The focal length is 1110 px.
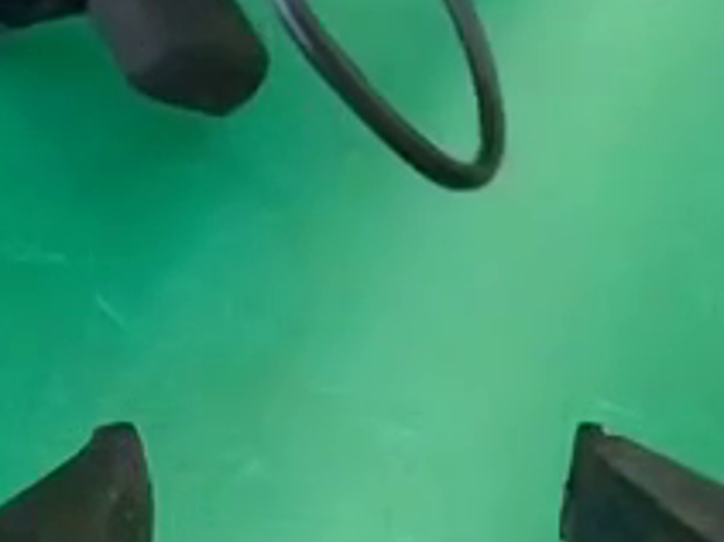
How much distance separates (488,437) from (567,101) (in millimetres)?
145

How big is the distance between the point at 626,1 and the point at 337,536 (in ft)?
0.851

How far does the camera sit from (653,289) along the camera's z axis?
0.398 meters

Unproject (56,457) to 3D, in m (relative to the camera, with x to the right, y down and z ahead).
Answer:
(-0.089, 0.054, 0.315)

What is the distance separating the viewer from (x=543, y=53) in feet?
1.441

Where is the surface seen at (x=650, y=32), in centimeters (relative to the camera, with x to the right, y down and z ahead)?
(11.4, -9.6, 45.9)

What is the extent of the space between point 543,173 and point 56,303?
18.2cm

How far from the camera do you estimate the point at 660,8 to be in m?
0.467

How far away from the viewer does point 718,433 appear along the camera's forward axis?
0.377m

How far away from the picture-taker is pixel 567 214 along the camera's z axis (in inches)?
15.92

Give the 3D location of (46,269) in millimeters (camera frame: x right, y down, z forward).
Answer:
(-100, 0, 342)

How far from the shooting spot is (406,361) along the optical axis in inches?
14.14

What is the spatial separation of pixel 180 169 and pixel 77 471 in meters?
0.286

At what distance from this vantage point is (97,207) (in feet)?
1.172

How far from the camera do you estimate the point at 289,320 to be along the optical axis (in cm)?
35.6

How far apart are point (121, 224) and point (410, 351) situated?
0.102 m

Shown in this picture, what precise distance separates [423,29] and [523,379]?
14.5 cm

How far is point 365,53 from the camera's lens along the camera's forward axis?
41.7 centimetres
